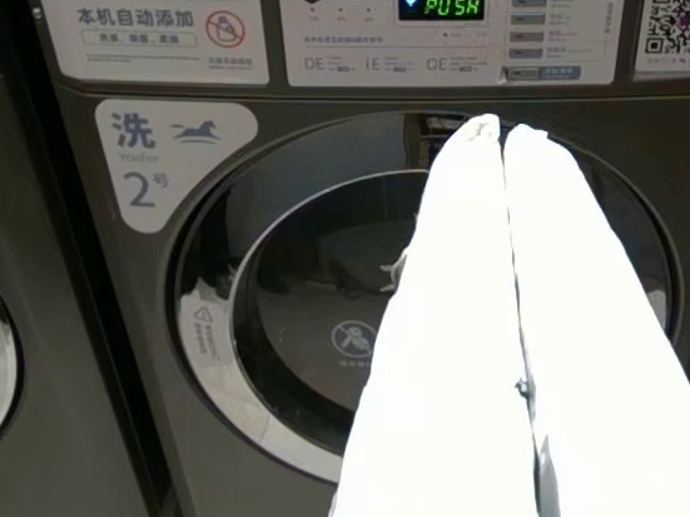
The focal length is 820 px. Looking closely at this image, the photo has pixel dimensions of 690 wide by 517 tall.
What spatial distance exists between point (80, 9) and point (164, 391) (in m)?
0.479

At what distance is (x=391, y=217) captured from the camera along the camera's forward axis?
827 mm

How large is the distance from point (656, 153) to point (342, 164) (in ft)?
0.970

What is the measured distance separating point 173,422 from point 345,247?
0.354m

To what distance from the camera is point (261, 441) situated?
103.3 centimetres

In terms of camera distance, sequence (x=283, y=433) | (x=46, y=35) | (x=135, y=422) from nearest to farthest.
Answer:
(x=46, y=35)
(x=283, y=433)
(x=135, y=422)

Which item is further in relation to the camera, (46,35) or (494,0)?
(46,35)

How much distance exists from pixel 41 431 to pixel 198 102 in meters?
0.552

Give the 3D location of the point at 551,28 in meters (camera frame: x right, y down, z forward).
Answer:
(0.174, -0.192, 0.667)

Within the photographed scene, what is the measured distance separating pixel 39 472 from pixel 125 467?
10.7 cm

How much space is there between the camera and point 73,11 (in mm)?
709

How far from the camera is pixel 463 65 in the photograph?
2.275 ft

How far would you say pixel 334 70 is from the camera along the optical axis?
70.9 centimetres

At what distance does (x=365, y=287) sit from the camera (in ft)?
2.921

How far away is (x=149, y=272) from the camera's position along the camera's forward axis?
893mm

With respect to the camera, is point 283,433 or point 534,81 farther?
point 283,433

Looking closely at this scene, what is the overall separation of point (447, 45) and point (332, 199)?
0.672 ft

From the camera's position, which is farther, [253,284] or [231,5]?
[253,284]

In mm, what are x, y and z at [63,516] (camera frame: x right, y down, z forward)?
(-382, 354, 1203)

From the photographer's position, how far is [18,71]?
0.805 m

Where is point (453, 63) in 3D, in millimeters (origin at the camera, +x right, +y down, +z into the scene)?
(95, -167, 694)

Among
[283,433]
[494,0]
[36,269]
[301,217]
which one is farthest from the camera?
[283,433]

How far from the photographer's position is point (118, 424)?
1.115 m
